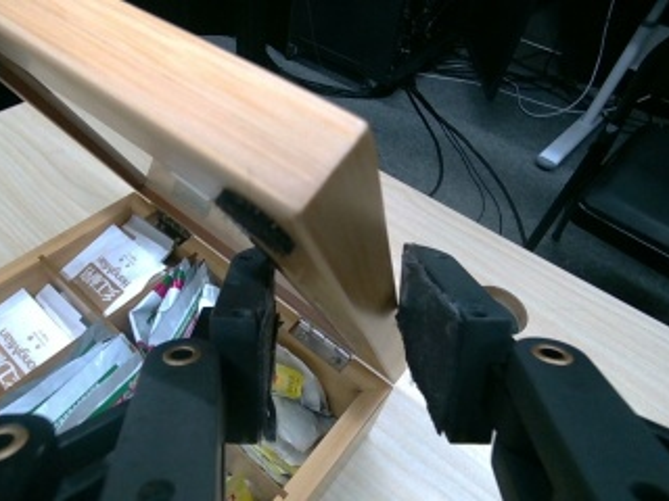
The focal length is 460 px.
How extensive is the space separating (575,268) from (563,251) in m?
0.063

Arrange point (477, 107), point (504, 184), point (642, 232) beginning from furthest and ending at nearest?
point (477, 107), point (504, 184), point (642, 232)

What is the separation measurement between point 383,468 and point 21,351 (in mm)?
236

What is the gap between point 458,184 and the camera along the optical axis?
1527mm

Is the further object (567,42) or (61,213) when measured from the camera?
(567,42)

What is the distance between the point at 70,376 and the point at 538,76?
2297 mm

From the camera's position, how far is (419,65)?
185.3 centimetres

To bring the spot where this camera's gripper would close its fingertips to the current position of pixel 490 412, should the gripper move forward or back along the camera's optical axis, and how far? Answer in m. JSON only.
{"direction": "back", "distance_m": 0.036}

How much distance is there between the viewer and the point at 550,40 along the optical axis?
2025 millimetres

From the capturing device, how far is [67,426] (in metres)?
0.207

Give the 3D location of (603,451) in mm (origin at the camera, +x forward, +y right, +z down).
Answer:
(53, 30, 23)

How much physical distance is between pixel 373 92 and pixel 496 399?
72.41 inches

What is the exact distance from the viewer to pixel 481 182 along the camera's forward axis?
5.073 ft

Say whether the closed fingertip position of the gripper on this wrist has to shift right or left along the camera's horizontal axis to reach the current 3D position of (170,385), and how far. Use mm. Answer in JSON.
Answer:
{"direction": "left", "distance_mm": 22}

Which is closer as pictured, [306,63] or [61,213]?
[61,213]

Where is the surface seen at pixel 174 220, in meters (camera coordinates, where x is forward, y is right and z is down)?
(0.308, -0.112, -0.021)

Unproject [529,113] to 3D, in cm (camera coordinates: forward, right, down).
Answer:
(187.7, 77.6, -54.8)

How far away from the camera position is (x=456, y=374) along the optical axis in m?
0.076

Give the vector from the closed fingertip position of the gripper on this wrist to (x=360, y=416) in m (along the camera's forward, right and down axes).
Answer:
(0.124, 0.014, 0.078)

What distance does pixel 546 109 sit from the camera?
190.6 centimetres

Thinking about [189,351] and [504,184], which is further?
[504,184]

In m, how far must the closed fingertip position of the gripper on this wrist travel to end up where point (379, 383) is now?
0.154

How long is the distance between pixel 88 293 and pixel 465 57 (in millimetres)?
2161

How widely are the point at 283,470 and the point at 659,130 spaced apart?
3.686ft

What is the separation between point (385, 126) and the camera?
1695 millimetres

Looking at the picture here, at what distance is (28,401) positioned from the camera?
209 millimetres

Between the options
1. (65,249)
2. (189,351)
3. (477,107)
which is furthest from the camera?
(477,107)
